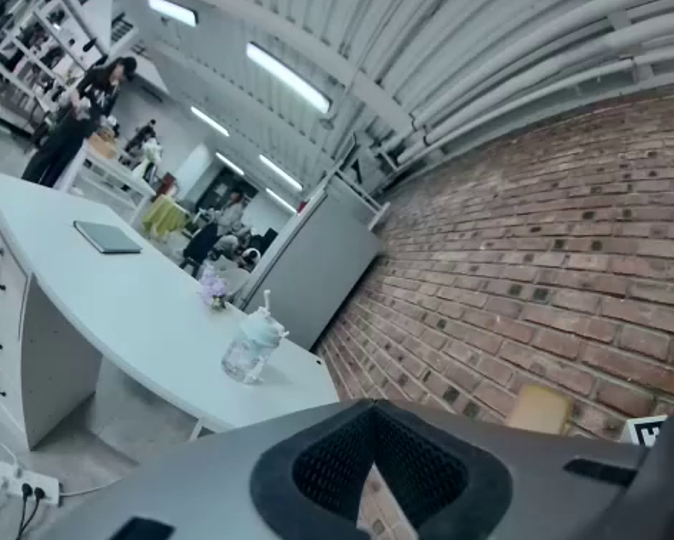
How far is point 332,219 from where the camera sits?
54.41 inches

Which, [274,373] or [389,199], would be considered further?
[389,199]

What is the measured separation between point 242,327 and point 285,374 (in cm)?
25.9

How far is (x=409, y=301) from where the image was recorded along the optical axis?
0.929m

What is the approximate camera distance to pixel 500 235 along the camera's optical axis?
0.685 m

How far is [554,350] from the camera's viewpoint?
32.0 cm

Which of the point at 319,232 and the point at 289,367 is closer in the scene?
the point at 289,367

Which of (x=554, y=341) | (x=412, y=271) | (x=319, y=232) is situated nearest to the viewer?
(x=554, y=341)

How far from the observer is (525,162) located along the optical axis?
2.546ft

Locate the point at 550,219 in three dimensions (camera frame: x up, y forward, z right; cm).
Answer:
(19.0, 51.4, 69.5)

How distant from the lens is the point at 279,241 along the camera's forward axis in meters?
1.310

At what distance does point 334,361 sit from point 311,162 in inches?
159.33

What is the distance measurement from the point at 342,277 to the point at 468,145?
1.808 meters

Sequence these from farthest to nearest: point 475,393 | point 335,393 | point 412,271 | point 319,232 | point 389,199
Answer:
1. point 389,199
2. point 319,232
3. point 412,271
4. point 335,393
5. point 475,393

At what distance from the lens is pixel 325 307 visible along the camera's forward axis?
1.406 m

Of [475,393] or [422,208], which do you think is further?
[422,208]

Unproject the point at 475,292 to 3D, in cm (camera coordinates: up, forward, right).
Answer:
(-7.1, 63.4, 46.5)

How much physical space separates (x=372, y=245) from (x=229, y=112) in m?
4.886

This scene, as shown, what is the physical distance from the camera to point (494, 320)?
513mm

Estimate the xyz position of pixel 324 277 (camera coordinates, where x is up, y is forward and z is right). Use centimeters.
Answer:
(-4.5, 139.1, -8.3)

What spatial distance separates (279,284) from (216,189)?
4.843 m

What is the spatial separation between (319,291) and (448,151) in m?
2.023

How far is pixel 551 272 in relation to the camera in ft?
1.404
